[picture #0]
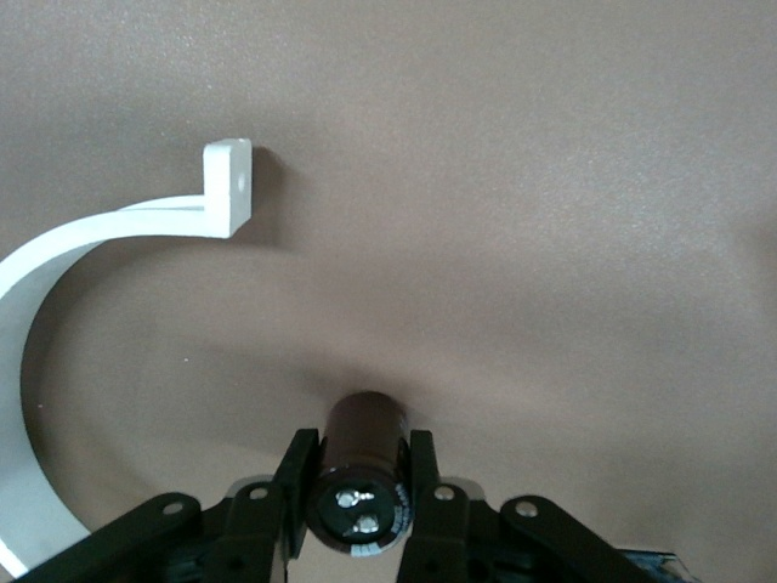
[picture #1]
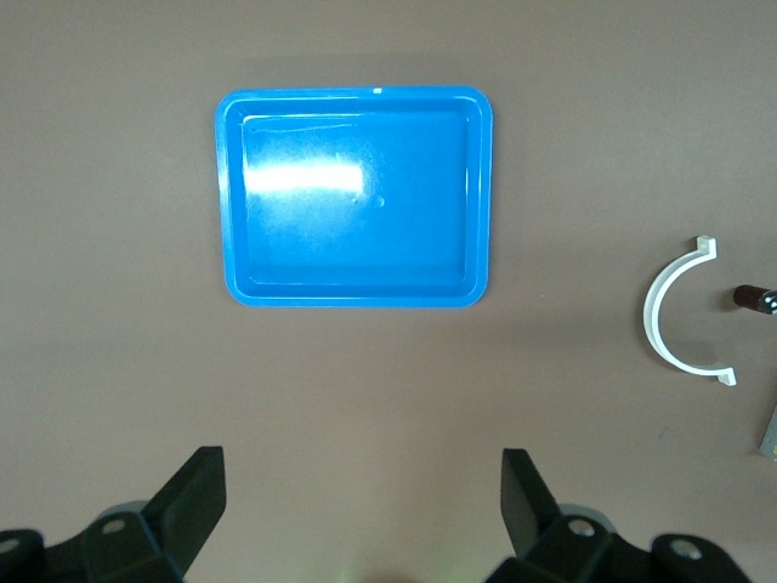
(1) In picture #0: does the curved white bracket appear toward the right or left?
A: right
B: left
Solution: B
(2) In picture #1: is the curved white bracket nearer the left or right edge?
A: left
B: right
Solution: B
